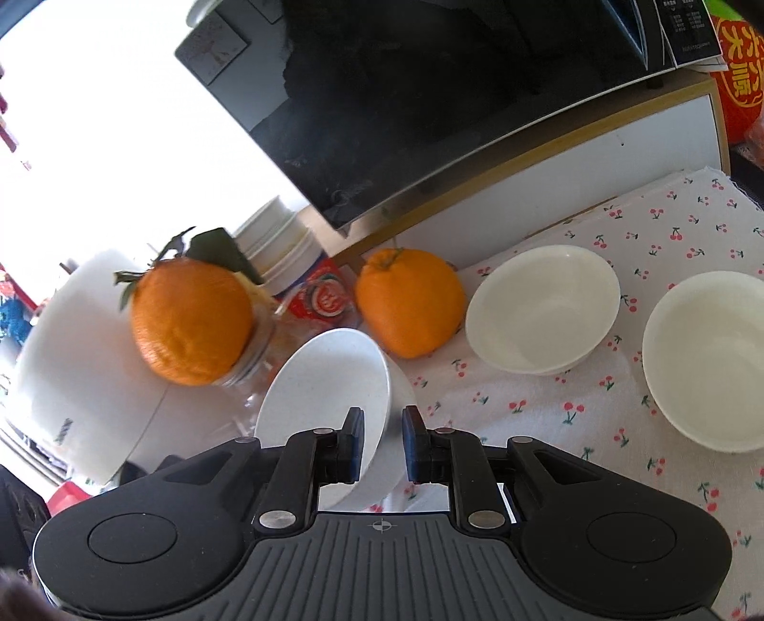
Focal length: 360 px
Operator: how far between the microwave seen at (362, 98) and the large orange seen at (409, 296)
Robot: 166 millimeters
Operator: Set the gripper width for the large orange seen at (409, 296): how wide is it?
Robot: Maybe 87 millimeters.
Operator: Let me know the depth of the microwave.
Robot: Approximately 239 millimeters.
